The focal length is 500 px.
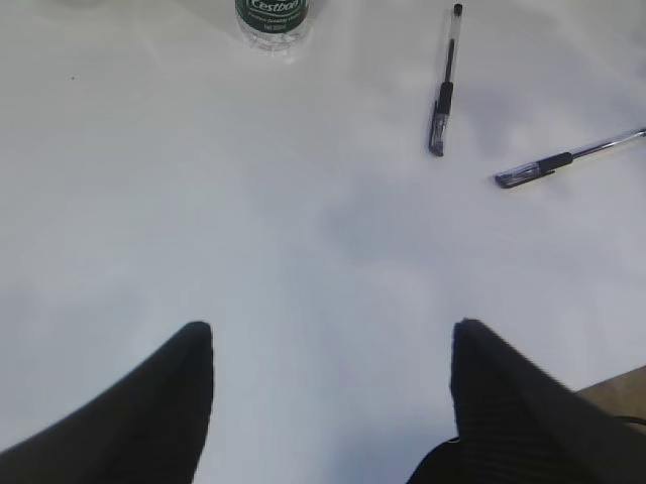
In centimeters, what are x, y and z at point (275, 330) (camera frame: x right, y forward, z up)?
(-3.4, 35.3, -7.5)

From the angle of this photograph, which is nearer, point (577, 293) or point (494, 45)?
point (577, 293)

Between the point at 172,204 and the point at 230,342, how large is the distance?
112 mm

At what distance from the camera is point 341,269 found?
370mm

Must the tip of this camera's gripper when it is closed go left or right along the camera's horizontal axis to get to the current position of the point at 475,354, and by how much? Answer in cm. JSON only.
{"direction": "right", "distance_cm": 2.9}

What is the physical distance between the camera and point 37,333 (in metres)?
0.34

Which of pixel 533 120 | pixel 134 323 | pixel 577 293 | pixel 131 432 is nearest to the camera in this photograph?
pixel 131 432

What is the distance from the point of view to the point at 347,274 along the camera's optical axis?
37.0 cm

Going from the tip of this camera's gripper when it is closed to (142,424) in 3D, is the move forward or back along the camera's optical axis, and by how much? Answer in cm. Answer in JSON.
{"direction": "back", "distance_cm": 4.0}

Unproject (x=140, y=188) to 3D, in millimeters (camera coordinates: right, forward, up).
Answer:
(-137, 375, 28)

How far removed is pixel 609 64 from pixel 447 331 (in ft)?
0.95

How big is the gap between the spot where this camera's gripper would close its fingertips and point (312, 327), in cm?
23.9

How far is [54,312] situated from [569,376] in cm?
36.8

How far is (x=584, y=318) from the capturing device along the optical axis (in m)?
0.38

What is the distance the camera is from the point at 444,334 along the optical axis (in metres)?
0.36

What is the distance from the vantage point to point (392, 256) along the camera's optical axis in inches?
14.84

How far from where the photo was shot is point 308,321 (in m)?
0.36

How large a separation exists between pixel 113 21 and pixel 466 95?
302mm

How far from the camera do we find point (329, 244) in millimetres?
375

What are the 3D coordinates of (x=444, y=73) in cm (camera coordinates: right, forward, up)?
(10.4, 42.9, 13.1)

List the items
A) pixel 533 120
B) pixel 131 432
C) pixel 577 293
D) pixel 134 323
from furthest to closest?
pixel 533 120 → pixel 577 293 → pixel 134 323 → pixel 131 432

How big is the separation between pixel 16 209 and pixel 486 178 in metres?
0.36

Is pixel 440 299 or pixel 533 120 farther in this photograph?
pixel 533 120

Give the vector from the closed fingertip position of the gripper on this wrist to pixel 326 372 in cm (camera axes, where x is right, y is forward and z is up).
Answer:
(0.0, 22.7, -7.2)

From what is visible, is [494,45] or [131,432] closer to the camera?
[131,432]

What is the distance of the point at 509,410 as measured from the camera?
8.7 cm

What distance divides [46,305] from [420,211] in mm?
278
